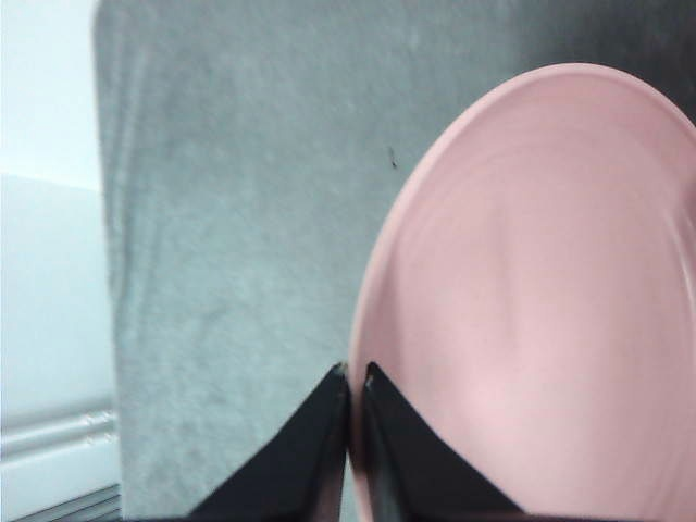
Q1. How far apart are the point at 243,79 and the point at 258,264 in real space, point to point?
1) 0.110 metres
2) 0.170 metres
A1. 2

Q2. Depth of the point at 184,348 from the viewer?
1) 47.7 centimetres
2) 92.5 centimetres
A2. 1

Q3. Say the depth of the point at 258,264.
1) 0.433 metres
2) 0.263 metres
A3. 1

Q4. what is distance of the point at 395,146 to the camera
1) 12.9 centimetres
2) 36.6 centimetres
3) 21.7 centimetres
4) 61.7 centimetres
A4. 2

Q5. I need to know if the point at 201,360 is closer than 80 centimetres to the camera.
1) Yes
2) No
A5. 1

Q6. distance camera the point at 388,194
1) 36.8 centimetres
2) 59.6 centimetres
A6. 1

